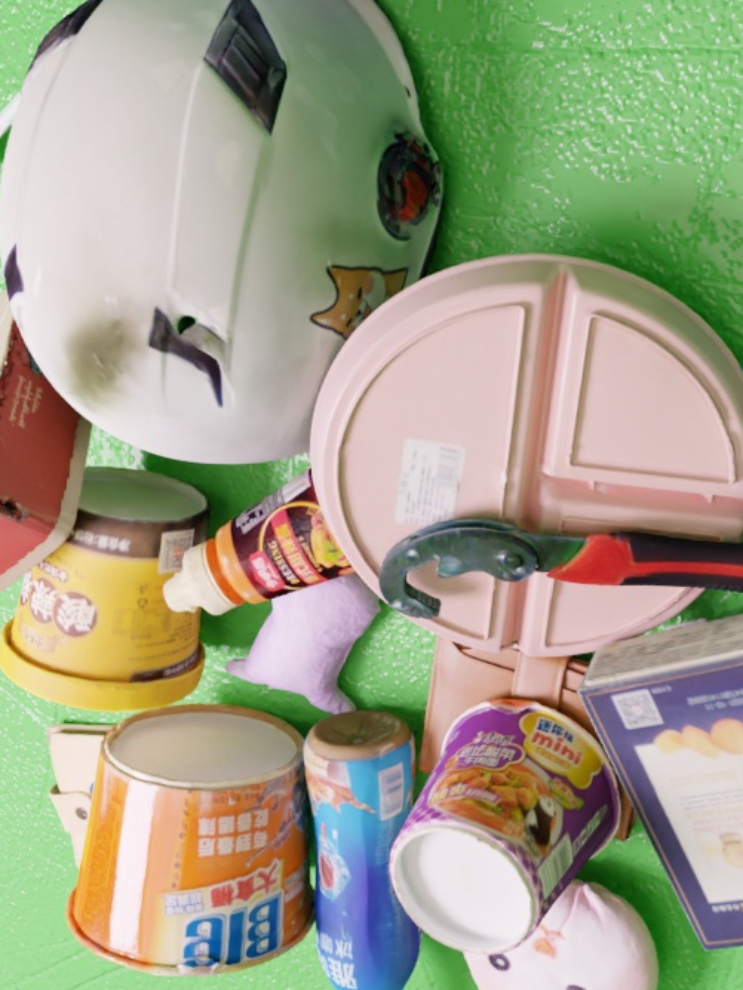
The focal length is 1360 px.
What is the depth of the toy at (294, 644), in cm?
80.6
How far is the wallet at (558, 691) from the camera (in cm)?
77.4
